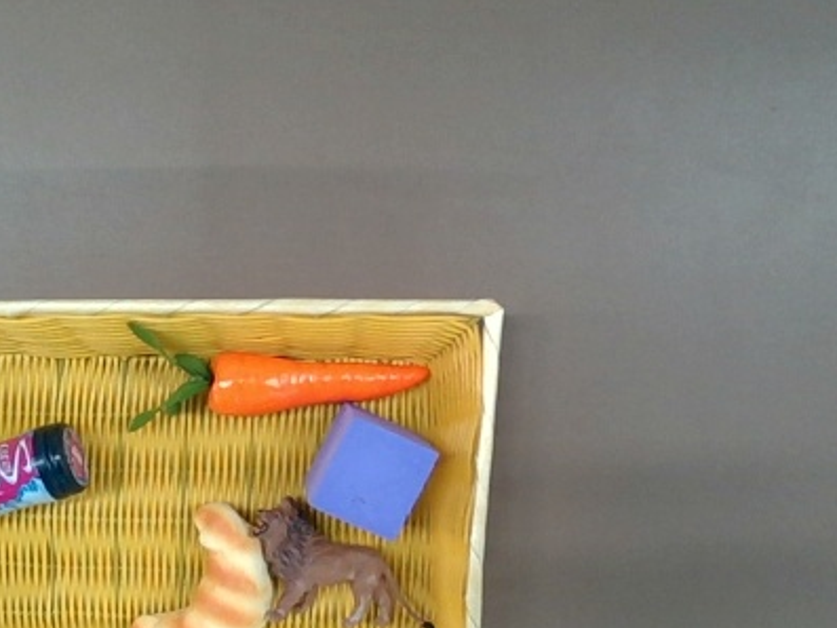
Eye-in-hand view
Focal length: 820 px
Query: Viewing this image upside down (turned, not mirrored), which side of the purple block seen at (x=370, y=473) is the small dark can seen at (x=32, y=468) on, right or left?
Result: Right
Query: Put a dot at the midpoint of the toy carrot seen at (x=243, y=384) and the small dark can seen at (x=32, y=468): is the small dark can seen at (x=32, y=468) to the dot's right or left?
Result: Left
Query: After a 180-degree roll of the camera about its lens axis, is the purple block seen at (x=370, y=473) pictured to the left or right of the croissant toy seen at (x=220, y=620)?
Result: Left
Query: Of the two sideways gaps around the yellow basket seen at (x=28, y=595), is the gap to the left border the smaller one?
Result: Yes
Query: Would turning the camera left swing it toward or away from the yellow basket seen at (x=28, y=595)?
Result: Toward
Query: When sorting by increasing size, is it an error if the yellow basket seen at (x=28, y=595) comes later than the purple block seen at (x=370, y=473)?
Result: No
